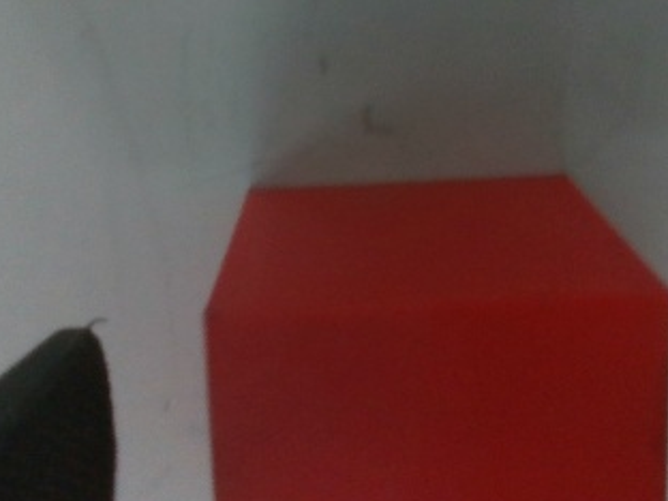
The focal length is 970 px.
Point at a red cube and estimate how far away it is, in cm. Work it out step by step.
Pixel: (437, 347)
Endpoints: (208, 352), (666, 352)
Size in the image = 666 − 208 = 458 px
Physical size ≈ 5.2 cm
Depth = focal length × physical size ÷ size in the image = 970 × 5.2 ÷ 458 = 11.0 cm
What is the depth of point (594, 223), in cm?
13.2
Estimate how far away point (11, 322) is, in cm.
15.2
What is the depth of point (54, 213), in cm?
14.9
